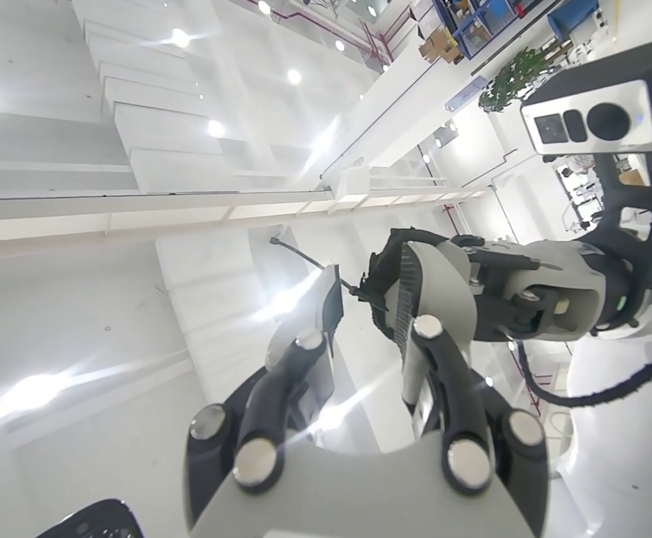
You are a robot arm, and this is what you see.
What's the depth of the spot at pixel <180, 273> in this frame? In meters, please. 4.589 m.
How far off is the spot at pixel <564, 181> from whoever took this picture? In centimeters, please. 486.5 cm.
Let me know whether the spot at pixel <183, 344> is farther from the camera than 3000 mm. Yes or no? Yes.
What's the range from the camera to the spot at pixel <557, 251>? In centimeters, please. 15.3 cm.
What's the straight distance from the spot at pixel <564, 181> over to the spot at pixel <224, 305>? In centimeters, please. 670.6 cm.
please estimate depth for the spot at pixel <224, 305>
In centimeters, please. 478.1 cm.
